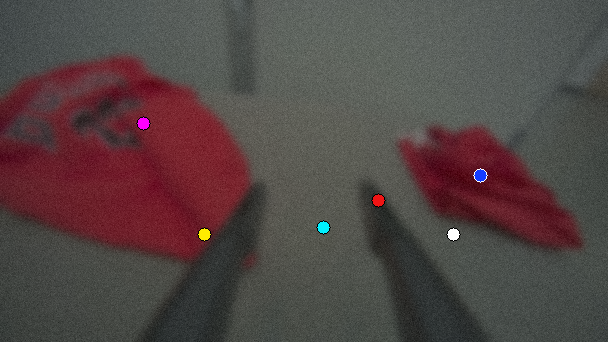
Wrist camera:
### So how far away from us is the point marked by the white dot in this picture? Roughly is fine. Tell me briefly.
Maybe 9 inches.

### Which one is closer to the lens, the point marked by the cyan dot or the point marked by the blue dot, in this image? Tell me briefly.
The point marked by the cyan dot is in front.

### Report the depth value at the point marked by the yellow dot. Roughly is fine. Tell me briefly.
7 inches from the camera.

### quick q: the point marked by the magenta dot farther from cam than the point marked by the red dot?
yes

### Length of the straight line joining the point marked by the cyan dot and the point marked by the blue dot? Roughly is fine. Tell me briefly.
7 inches or so.

